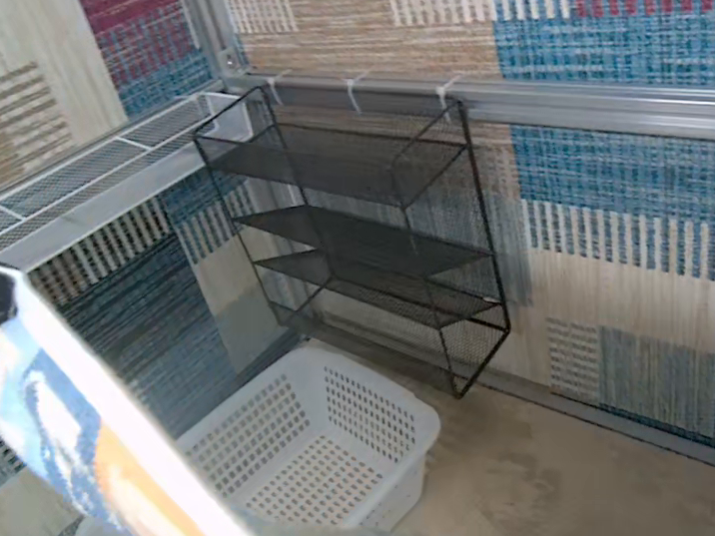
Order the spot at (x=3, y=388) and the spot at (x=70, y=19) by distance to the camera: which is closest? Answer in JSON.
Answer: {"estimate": "spot at (x=3, y=388)"}
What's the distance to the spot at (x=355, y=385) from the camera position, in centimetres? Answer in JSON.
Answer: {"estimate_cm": 83}
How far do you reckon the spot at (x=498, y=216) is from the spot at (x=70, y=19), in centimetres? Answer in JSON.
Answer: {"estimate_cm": 55}
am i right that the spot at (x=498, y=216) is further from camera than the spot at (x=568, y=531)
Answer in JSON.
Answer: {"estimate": true}
